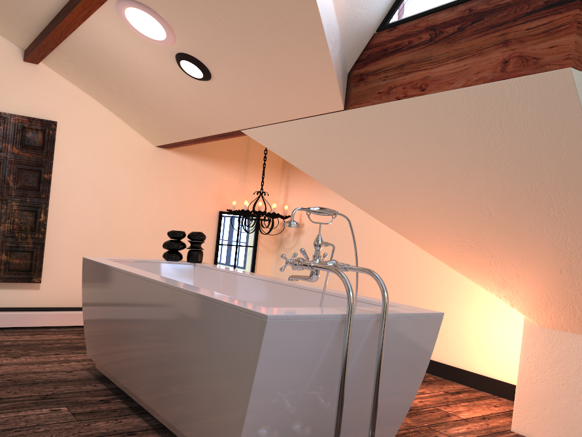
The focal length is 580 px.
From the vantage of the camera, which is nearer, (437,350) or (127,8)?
(127,8)

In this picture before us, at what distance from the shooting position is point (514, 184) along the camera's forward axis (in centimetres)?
244

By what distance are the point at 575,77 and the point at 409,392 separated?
51.0 inches

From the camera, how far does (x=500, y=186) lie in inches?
98.6

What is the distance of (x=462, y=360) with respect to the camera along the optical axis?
12.6 ft

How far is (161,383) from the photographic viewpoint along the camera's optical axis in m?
2.41

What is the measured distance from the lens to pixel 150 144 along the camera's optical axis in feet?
16.7

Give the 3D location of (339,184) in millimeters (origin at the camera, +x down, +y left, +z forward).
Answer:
(-196, -282, 3387)

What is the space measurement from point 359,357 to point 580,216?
1.07 meters

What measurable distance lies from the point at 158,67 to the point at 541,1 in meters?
2.33

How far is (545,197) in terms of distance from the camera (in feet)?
7.74

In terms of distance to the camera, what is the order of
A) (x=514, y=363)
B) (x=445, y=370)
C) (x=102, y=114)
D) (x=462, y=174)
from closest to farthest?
(x=462, y=174) → (x=514, y=363) → (x=445, y=370) → (x=102, y=114)

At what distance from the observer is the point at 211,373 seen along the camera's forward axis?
2026 mm

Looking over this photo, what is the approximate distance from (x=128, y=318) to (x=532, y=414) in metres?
2.03

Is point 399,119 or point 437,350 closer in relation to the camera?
point 399,119

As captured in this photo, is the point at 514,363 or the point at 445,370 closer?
the point at 514,363

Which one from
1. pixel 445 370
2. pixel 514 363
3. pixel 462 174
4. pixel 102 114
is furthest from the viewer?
pixel 102 114

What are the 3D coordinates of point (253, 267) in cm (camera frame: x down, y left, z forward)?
(48, 37, 569)

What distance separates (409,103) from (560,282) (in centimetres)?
105

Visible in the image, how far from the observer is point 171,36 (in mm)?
3220

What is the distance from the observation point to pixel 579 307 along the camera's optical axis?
2.56 m

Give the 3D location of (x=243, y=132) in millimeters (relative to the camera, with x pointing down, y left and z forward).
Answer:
(-569, 316, 3868)

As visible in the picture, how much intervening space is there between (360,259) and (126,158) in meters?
2.16
